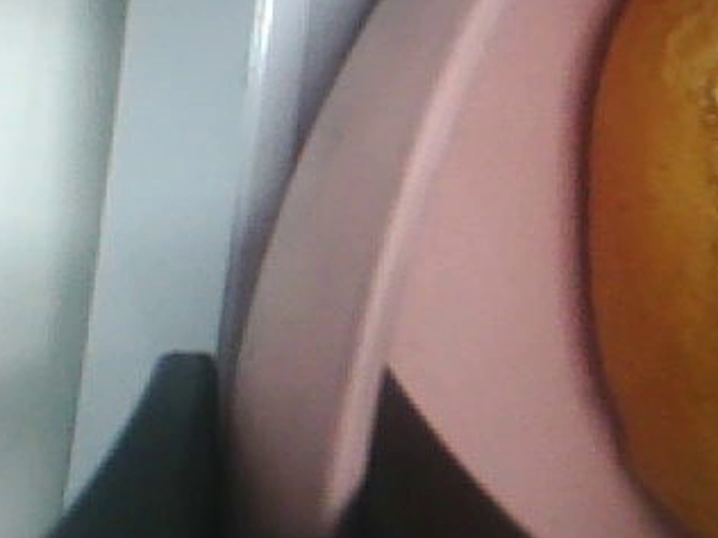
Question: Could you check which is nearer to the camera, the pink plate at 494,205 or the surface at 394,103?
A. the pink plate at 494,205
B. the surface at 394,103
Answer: B

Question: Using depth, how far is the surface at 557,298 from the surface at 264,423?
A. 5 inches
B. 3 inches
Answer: B

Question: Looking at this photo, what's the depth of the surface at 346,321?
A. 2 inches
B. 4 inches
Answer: B

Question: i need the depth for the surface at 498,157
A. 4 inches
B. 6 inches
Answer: B

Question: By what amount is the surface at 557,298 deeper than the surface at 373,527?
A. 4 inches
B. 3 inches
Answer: B

